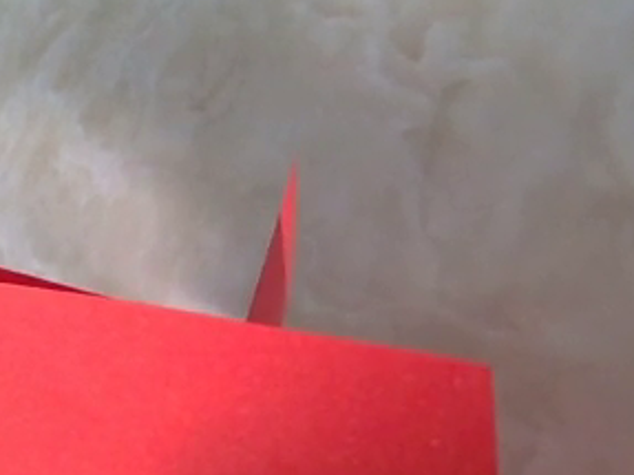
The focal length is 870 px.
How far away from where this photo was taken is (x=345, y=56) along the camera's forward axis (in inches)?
8.81

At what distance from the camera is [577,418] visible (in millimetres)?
149

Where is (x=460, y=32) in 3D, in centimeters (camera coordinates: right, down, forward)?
(3.2, -4.4, 19.6)

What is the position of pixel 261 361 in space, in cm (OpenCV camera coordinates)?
(-0.5, 1.2, 8.2)

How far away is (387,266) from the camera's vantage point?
193 mm

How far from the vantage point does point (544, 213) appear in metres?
0.166

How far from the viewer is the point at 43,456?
103 mm

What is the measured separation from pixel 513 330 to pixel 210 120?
0.131 metres

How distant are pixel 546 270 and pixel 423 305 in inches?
1.18

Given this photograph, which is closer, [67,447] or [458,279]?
[67,447]

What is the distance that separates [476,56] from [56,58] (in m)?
0.221

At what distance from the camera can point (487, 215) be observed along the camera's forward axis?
17.7 cm

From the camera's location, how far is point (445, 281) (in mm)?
180

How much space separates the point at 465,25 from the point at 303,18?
59 millimetres

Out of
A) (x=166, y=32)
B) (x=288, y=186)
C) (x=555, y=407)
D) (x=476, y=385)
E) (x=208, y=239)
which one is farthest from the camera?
(x=166, y=32)

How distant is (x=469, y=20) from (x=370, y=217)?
0.048 m

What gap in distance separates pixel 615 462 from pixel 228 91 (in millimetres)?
161

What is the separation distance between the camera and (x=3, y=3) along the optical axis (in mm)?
421

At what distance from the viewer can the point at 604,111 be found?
0.163 m

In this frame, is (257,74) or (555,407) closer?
(555,407)

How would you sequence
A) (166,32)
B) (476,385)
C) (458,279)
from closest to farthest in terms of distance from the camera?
(476,385), (458,279), (166,32)

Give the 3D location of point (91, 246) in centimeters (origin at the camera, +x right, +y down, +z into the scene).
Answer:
(-7.7, 0.4, 30.0)
